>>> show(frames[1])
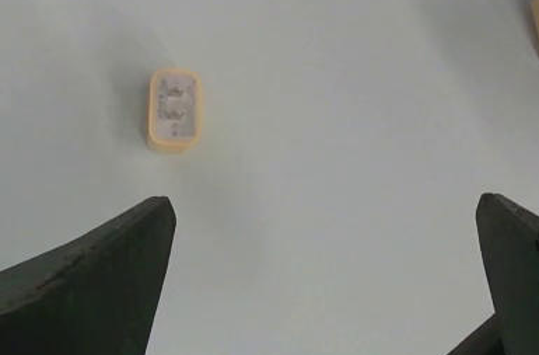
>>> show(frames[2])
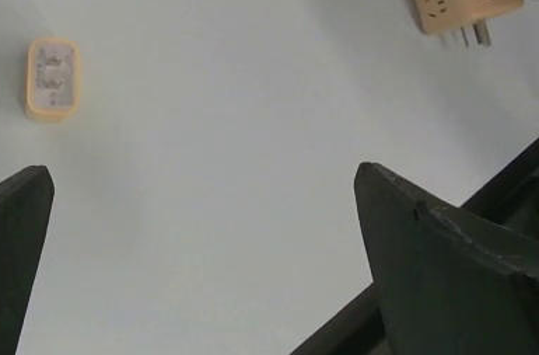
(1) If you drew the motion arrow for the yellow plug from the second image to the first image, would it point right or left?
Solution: right
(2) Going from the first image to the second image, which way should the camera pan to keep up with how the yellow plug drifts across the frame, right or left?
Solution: left
